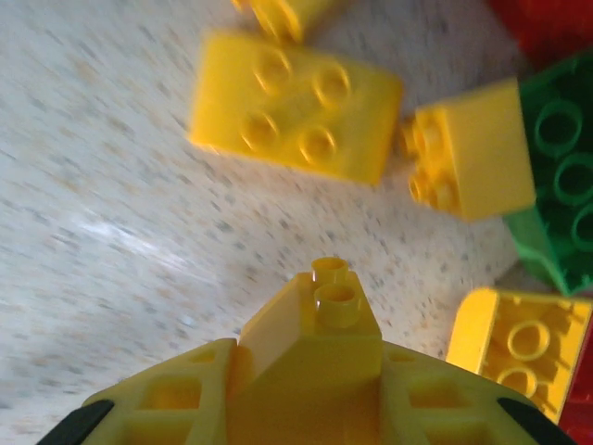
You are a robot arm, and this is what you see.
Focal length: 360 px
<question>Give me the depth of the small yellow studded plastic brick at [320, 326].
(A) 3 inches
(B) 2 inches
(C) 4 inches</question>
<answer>A</answer>
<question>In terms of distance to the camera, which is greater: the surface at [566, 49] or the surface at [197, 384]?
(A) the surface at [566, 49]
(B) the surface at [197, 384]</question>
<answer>A</answer>
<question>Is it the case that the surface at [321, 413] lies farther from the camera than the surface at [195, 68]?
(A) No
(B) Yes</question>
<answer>A</answer>
